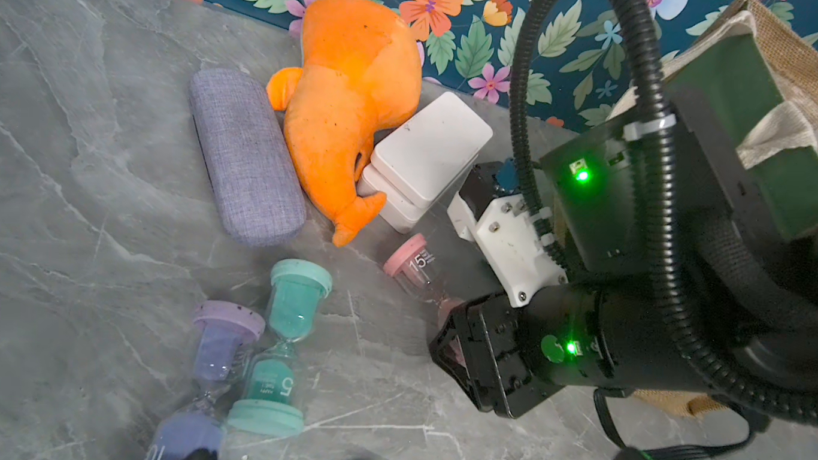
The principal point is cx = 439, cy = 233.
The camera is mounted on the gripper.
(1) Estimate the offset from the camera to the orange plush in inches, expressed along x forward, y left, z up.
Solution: [13.3, 2.3, 4.5]
